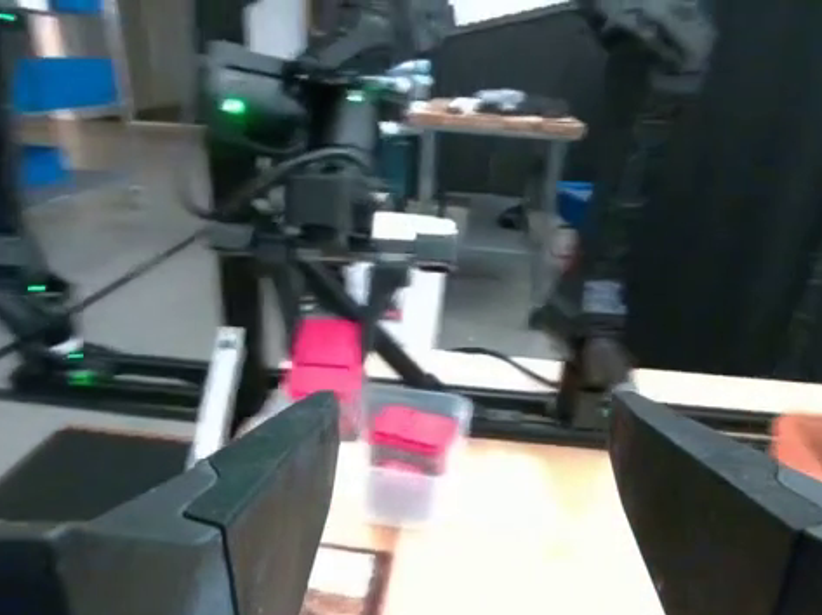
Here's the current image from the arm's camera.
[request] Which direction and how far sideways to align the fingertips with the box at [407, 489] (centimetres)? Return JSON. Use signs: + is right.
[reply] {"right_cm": -2.3}
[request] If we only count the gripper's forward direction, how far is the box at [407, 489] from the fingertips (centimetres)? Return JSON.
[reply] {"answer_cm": 28.5}
